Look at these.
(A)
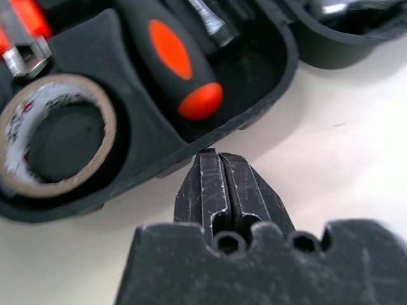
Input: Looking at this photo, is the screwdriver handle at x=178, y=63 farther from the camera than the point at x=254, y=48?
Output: No.
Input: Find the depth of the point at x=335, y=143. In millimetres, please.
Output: 129 mm.
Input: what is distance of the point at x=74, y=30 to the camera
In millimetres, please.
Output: 124 mm.
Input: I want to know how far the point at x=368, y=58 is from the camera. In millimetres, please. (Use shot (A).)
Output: 142 mm.
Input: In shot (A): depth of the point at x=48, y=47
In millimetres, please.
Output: 122 mm.
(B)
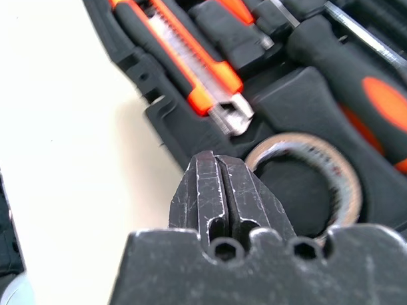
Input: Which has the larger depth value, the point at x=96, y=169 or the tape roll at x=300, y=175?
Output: The point at x=96, y=169.
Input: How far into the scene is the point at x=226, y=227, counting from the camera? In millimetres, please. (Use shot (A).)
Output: 66 mm.
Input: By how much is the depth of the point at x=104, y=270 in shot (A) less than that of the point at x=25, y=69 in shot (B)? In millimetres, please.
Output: 74 mm.
